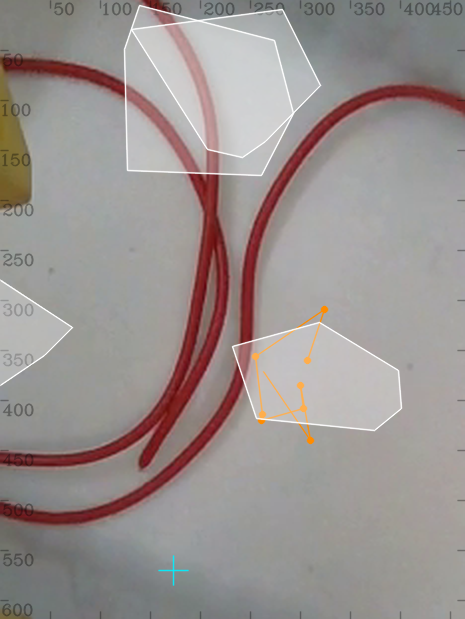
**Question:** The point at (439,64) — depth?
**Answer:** around 0.187 m

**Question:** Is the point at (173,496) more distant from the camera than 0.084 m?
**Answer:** yes

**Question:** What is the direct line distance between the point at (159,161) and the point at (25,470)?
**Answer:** around 0.086 m

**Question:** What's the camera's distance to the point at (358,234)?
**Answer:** around 0.206 m

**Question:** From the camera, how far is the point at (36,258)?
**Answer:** around 0.202 m

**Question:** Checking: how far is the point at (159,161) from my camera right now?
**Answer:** around 0.203 m

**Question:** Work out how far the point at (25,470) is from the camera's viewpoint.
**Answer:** around 0.201 m

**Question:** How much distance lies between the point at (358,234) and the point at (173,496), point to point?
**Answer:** around 0.084 m

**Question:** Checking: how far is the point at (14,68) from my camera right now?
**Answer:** around 0.199 m

